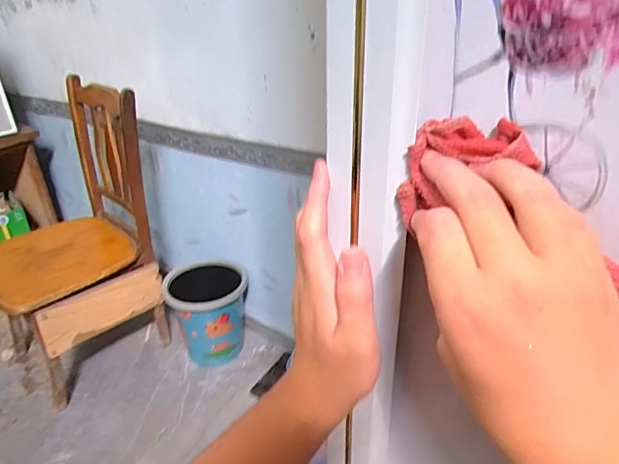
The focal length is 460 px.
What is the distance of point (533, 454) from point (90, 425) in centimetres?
132.3

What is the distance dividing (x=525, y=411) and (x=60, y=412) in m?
1.40

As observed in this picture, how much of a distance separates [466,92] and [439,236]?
0.10m

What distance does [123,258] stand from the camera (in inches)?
51.90

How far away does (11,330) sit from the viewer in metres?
1.49

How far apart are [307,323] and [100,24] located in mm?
1497

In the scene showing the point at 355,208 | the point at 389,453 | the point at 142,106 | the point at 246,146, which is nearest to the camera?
the point at 355,208

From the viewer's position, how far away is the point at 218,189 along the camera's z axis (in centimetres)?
141.9

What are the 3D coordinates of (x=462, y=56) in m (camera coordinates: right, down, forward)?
(0.089, -0.102, 0.275)

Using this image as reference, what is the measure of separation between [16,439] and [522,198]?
1.44m

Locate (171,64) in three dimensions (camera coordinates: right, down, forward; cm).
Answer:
(-40.4, -48.7, 132.6)

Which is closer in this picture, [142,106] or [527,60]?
[527,60]

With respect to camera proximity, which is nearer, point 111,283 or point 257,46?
point 257,46

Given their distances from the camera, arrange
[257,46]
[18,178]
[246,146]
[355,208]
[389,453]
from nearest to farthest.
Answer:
[355,208] → [389,453] → [257,46] → [246,146] → [18,178]

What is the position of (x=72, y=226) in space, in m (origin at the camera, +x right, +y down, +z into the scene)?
(-0.774, -0.019, 1.473)

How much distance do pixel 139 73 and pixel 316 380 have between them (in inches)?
53.61

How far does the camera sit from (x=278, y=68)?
1.16 metres

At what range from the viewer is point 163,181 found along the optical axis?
1.56 m

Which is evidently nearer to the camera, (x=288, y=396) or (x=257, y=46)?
(x=288, y=396)

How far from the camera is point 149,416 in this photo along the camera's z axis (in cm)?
130.3

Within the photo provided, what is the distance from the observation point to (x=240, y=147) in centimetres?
130.3

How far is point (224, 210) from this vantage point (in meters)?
1.46

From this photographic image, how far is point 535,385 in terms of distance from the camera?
0.710ft
